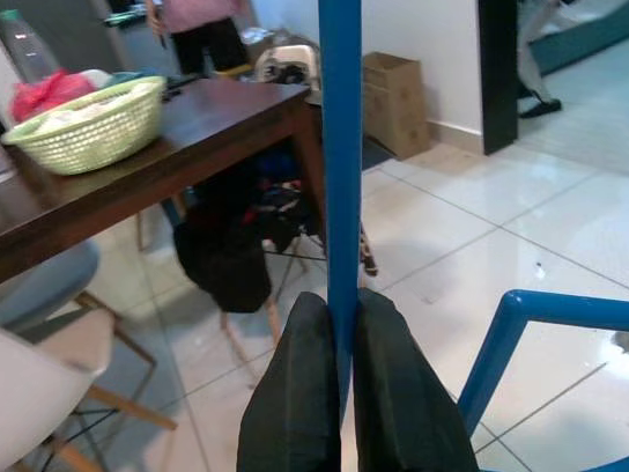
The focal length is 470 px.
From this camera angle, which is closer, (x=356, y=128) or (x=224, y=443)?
(x=356, y=128)

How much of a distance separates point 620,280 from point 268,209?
91.1 centimetres

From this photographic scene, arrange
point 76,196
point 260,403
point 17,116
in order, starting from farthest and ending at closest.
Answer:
point 17,116
point 76,196
point 260,403

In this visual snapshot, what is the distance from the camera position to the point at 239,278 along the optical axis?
102.9cm

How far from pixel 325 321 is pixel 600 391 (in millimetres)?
1092

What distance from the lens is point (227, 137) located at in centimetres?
82.8

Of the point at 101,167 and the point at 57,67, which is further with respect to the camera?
the point at 57,67

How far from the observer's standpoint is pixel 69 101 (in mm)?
996

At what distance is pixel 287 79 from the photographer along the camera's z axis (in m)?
1.106

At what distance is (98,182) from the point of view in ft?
2.448

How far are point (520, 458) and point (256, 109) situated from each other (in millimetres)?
830

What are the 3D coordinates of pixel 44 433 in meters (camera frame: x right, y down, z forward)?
(-0.406, 0.297, 0.686)

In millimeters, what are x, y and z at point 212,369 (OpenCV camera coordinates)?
(-290, 379, 1313)

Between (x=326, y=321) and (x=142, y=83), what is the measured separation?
0.873m

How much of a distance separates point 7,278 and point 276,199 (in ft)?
1.740

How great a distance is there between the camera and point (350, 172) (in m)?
0.078

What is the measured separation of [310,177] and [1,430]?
0.674 metres

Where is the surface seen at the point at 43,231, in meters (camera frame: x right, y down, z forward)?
(-0.411, -0.006, 0.700)

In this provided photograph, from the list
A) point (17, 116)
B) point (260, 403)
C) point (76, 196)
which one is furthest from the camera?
point (17, 116)

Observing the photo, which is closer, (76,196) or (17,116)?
(76,196)

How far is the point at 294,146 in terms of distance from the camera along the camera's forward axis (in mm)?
970

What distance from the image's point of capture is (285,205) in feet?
3.351

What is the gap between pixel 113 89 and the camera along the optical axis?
96.1 centimetres
